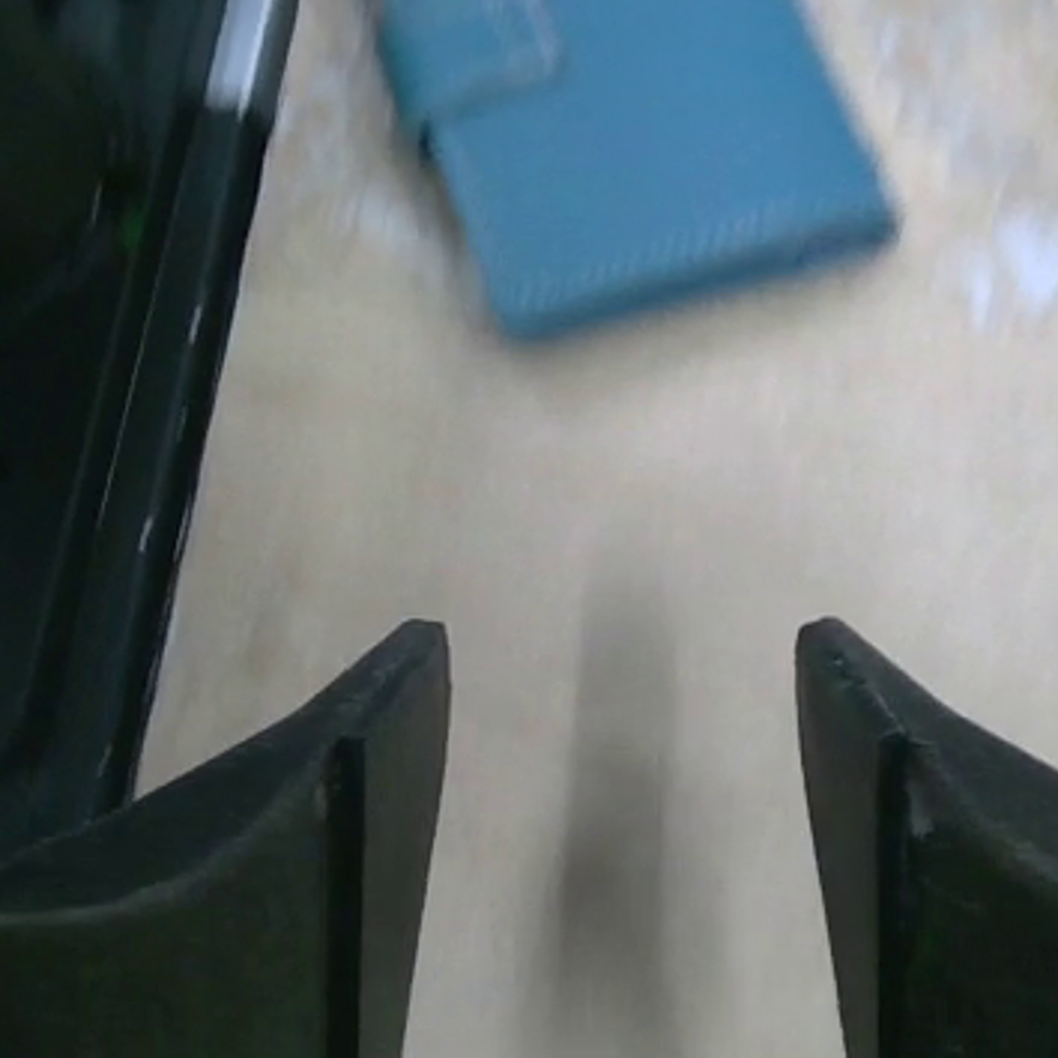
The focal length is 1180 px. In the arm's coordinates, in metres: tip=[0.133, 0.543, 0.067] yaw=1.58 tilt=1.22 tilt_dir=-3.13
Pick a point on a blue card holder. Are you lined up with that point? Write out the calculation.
Blue card holder: pixel (599, 55)
Where the gripper would land if lowered straight down: (627, 709)
Offset right in the picture ≈ -0.004 m
Offset up in the picture ≈ 0.111 m
Picture right, in the arm's axes = (cos(yaw), sin(yaw)) = (cos(1.58), sin(1.58)) = (-0.009, 1.000)
Picture up, in the arm's axes = (-sin(yaw), cos(yaw)) = (-1.000, -0.009)
Move = offset right * picture right + offset up * picture up = -0.004 * (-0.009, 1.000) + 0.111 * (-1.000, -0.009) = (-0.111, -0.005) m
New position = tip + move = (0.133, 0.543) + (-0.111, -0.005) = (0.022, 0.538) m
Length of the move = sqrt((-0.111)^2 + (-0.005)^2) = 0.111 m
Lined up (within 0.02 m)? 0.111 >= 0.02, so no
